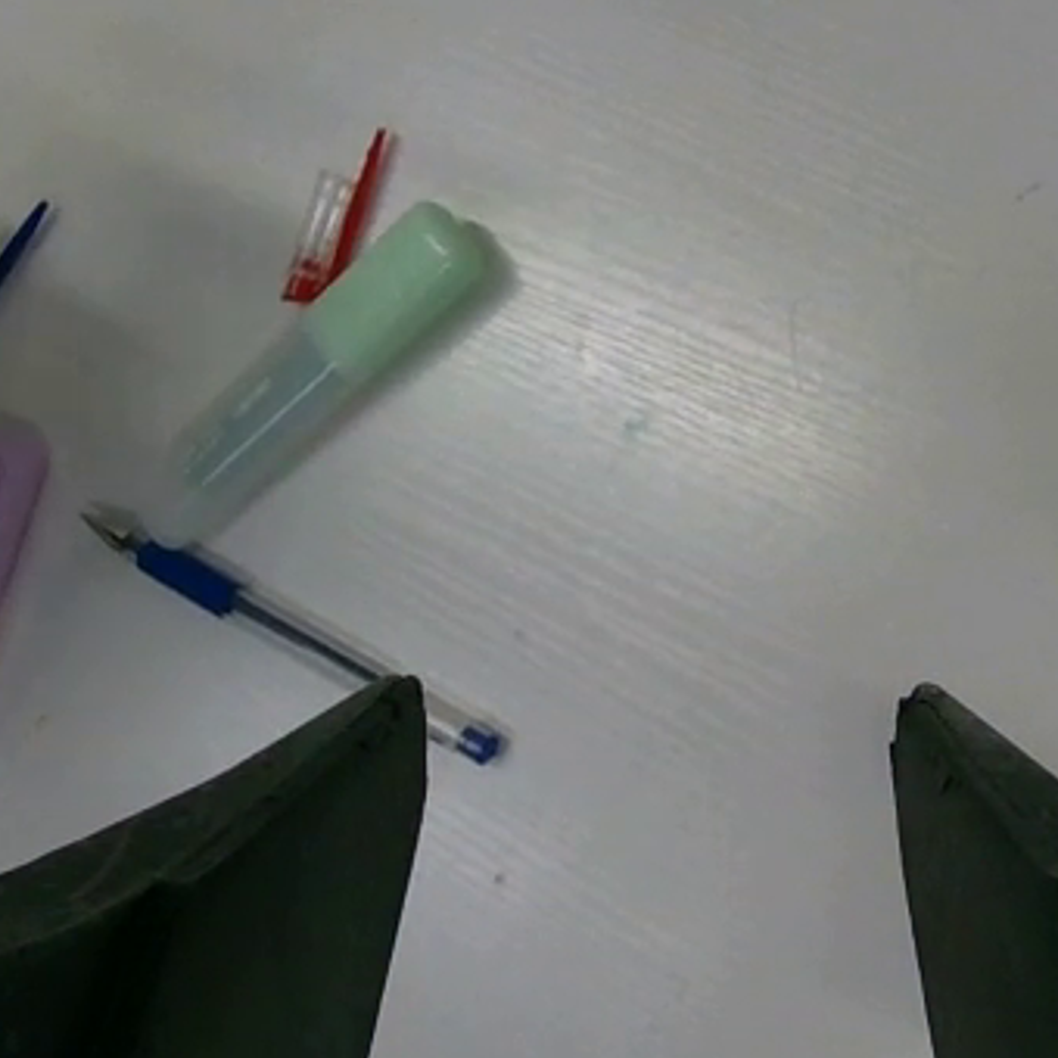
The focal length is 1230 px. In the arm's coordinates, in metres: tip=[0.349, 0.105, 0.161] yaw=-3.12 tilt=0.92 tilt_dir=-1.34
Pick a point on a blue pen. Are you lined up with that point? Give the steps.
Blue pen: at (200, 577)
Spot straight below the gripper: (842, 645)
Offset right in the picture: about -0.171 m
Offset up in the picture: about 0.016 m
Picture right, in the arm's axes = (cos(yaw), sin(yaw)) = (cos(-3.12), sin(-3.12)) = (-1.000, -0.022)
Picture up, in the arm's axes = (-sin(yaw), cos(yaw)) = (0.022, -1.000)
Move = offset right * picture right + offset up * picture up = -0.171 * (-1.000, -0.022) + 0.016 * (0.022, -1.000) = (0.171, -0.012) m
Target = tip + move = (0.349, 0.105) + (0.171, -0.012) = (0.520, 0.093) m
Distance to move = sqrt(0.171^2 + (-0.012)^2) = 0.171 m
Lined up (within 0.02 m)? 0.171 >= 0.02, so no
